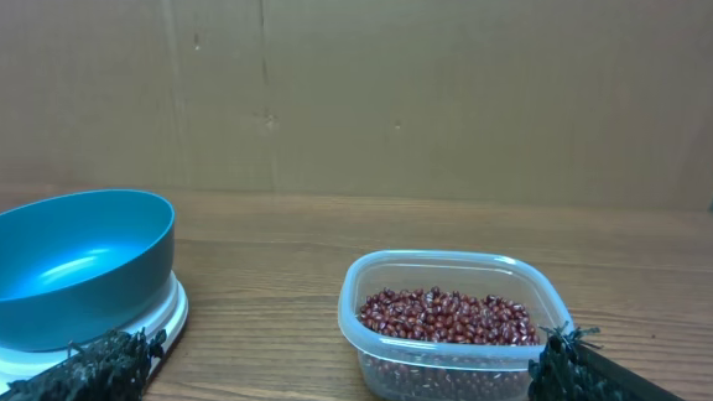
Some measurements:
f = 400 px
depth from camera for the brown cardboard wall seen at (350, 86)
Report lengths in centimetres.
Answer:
around 57.4 cm
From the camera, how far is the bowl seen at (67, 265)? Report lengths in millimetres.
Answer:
around 368 mm
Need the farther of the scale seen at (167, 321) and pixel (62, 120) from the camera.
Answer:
pixel (62, 120)
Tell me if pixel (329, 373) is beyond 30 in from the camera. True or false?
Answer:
false
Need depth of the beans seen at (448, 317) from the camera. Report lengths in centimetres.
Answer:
around 31.1 cm
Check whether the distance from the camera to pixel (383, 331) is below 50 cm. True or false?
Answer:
true
